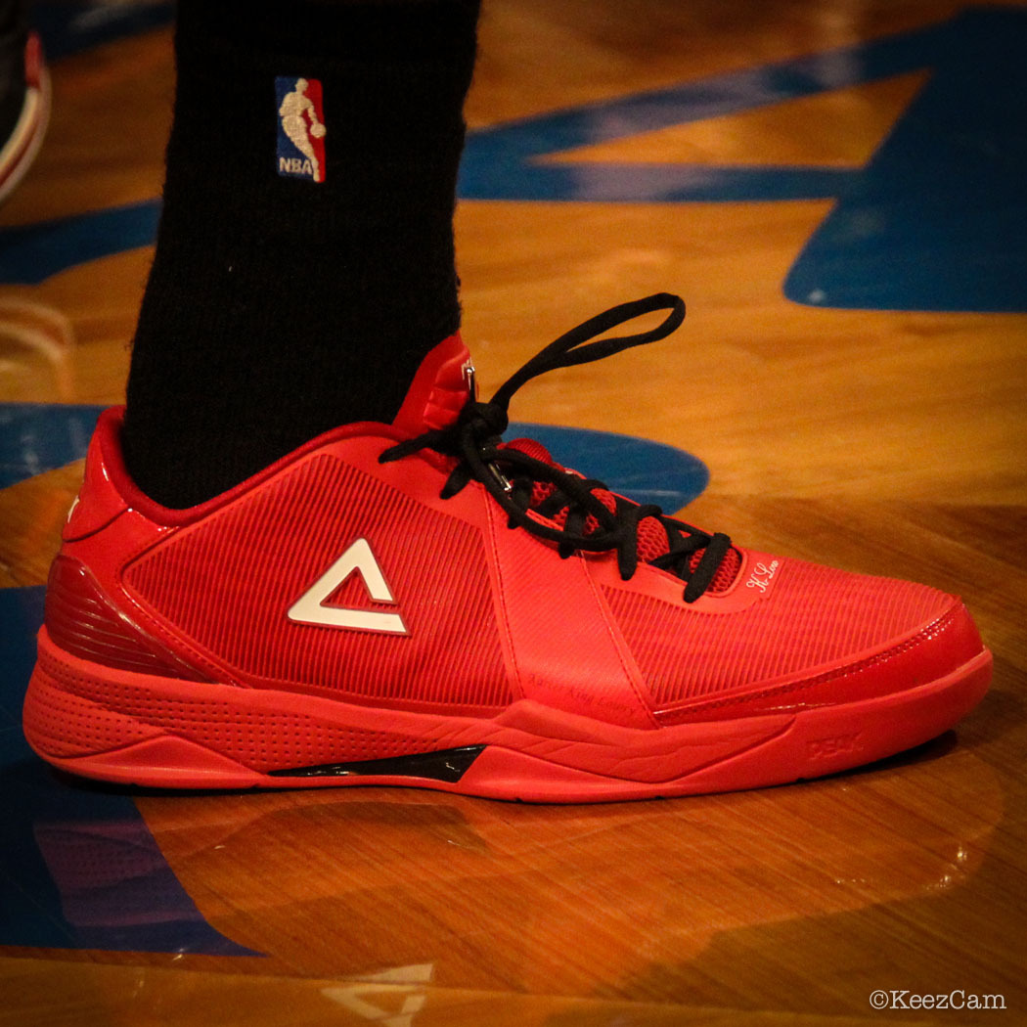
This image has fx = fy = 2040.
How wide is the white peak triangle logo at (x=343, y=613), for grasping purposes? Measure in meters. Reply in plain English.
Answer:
The breadth of the white peak triangle logo at (x=343, y=613) is about 0.04 m.
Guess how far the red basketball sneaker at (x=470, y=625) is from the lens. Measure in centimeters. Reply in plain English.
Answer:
From where the picture was taken, the red basketball sneaker at (x=470, y=625) is about 71 cm away.
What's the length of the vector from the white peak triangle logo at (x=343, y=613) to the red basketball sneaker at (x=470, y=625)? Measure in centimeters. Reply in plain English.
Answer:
The distance of the white peak triangle logo at (x=343, y=613) from the red basketball sneaker at (x=470, y=625) is about 4 cm.
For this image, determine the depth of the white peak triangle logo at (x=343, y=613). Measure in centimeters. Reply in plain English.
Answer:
The white peak triangle logo at (x=343, y=613) has a depth from the camera of 71 cm.
